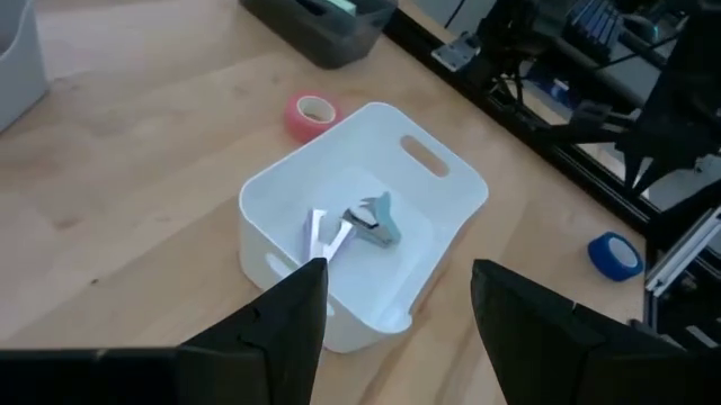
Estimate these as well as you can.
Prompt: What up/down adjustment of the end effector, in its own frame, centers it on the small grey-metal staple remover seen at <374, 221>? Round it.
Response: 3 inches down

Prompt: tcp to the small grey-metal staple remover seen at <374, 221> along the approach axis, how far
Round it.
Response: approx. 8 inches

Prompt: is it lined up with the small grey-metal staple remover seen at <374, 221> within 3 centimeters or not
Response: nope

